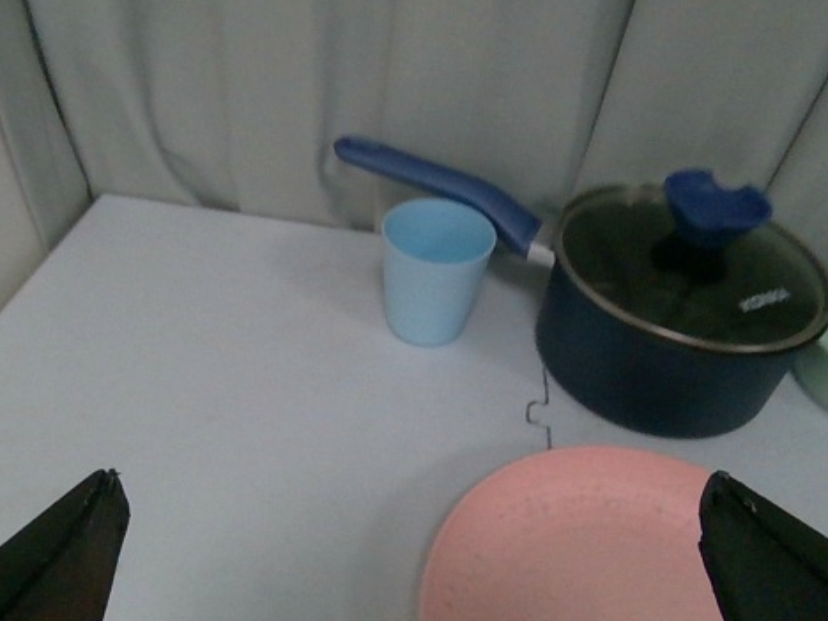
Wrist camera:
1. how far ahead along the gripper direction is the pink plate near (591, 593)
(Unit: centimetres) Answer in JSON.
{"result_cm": 17.3}
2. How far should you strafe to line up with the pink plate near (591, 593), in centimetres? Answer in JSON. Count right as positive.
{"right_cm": 12.7}
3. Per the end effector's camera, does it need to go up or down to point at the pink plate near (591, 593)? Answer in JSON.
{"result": "down"}
